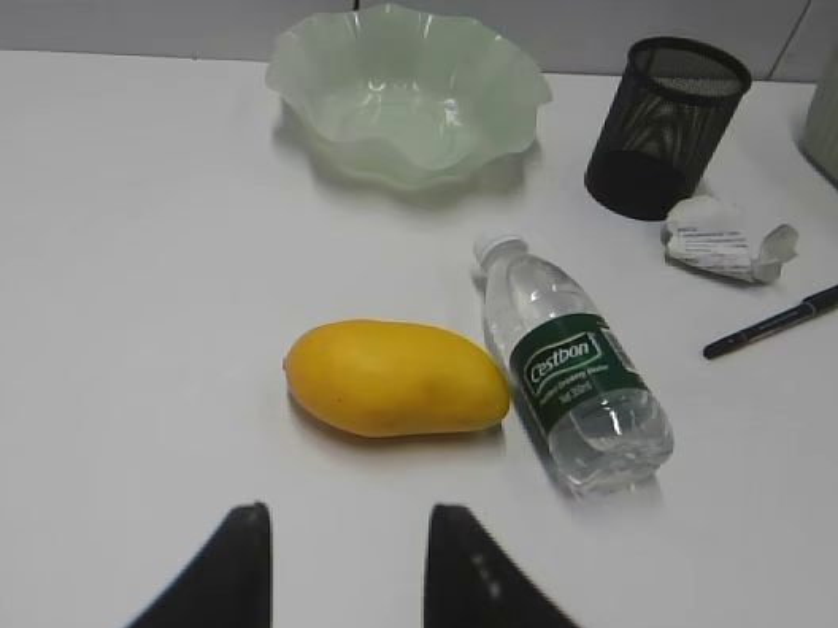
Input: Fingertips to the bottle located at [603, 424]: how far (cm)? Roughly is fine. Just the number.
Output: 30
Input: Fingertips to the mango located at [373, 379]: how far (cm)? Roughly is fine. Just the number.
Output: 28
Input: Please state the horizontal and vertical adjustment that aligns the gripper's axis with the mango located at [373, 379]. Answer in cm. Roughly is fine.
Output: 2 right and 8 down
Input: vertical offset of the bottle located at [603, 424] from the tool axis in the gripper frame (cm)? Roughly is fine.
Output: 10 down
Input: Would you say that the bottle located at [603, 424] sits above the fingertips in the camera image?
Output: yes
